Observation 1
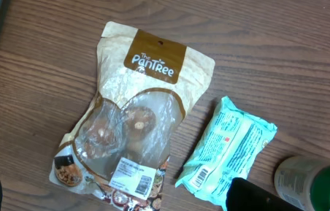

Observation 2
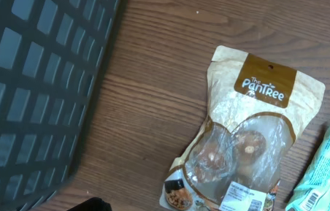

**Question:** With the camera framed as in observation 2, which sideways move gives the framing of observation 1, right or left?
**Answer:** right

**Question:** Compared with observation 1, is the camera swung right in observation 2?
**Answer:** no

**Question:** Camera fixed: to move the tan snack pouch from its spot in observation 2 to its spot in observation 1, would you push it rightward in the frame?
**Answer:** no

